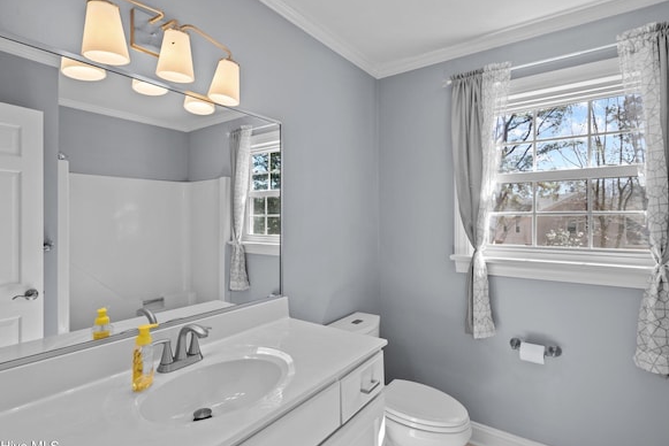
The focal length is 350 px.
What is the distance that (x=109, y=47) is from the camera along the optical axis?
1.01 m

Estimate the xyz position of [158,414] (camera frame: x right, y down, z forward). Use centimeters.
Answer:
(-48, 53, 93)

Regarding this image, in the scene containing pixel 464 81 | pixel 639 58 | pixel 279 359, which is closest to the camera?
pixel 279 359

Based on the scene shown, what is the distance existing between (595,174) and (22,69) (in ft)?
8.08

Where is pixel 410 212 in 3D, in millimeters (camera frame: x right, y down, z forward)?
(522, -74, 2413)

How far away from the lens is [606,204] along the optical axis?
1.91m

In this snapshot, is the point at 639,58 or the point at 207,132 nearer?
the point at 207,132

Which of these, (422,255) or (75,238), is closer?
(75,238)

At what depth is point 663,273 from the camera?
1616 mm

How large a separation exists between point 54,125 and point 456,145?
1.95 m

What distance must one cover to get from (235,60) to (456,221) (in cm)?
156

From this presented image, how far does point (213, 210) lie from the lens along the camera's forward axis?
1373 millimetres

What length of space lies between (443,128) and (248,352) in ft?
5.91

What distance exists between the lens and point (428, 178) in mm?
2323

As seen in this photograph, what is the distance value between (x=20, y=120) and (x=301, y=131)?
3.97 ft

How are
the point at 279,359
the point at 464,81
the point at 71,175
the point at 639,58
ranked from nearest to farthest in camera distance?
the point at 71,175
the point at 279,359
the point at 639,58
the point at 464,81

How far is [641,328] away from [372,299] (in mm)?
1425

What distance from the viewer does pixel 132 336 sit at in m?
1.10

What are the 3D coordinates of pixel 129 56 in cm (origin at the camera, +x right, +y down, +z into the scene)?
(-68, -55, 113)

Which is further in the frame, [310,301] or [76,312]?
[310,301]

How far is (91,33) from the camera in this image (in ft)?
3.25

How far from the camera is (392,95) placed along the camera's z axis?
2487mm

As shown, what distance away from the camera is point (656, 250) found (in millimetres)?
1640
